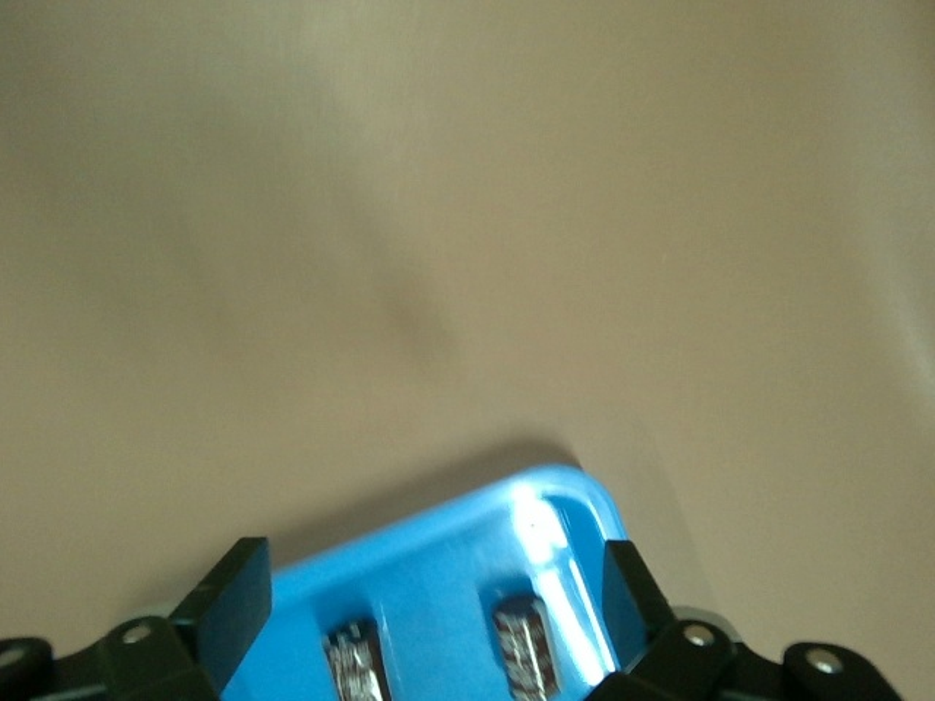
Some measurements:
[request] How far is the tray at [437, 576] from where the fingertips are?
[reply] About 15.5 centimetres.
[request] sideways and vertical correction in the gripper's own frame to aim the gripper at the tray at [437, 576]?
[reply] Left by 0.9 centimetres, down by 7.0 centimetres.
